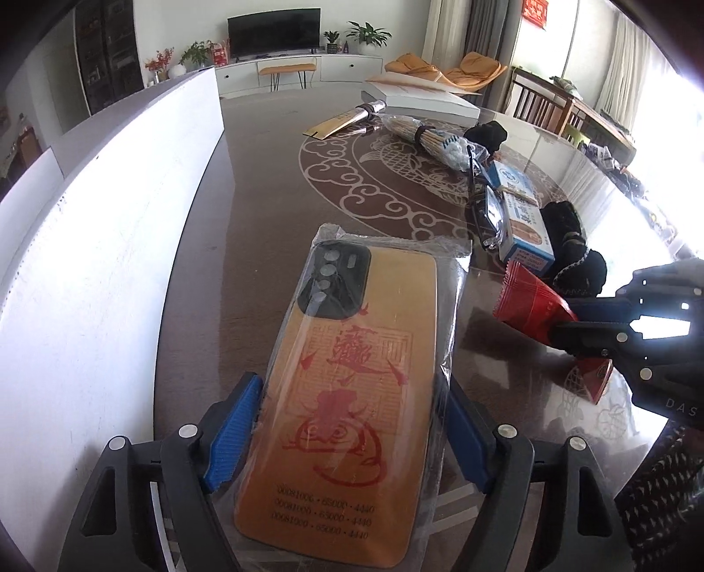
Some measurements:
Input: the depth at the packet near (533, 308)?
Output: about 11.9 cm
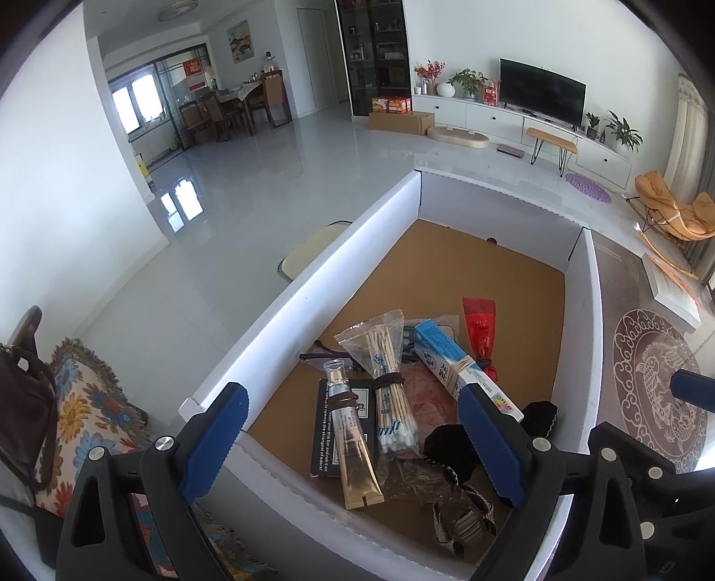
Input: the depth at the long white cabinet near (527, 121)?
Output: about 168.3 cm
